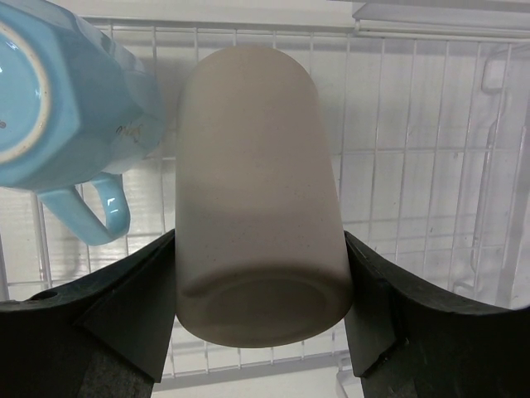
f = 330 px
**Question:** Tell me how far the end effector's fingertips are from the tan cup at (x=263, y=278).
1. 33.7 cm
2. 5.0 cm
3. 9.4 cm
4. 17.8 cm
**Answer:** 2

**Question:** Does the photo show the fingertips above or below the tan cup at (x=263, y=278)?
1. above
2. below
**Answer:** 1

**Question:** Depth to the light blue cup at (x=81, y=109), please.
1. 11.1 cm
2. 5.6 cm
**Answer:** 1

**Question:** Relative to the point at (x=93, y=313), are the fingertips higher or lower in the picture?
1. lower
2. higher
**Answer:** 2

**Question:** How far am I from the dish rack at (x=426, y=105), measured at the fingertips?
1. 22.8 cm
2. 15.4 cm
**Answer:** 1

